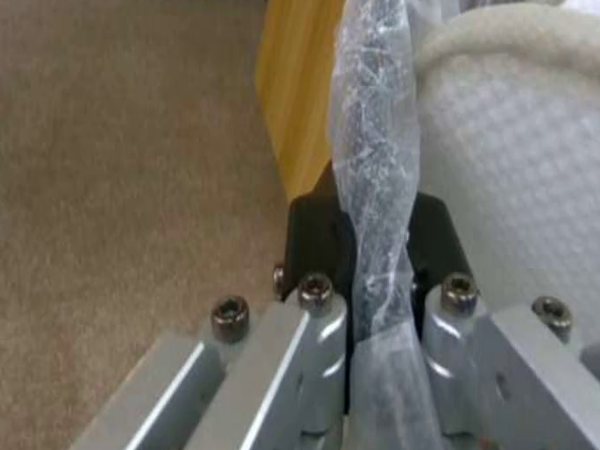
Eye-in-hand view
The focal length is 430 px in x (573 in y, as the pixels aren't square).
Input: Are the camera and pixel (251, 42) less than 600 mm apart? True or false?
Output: false
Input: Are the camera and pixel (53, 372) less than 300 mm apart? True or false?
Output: false
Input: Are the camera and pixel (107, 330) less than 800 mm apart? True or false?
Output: true
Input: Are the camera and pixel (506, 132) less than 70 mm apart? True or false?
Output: false
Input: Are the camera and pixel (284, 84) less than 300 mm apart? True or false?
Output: false
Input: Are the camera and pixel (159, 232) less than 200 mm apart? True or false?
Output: false
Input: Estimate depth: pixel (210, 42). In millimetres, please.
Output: 790
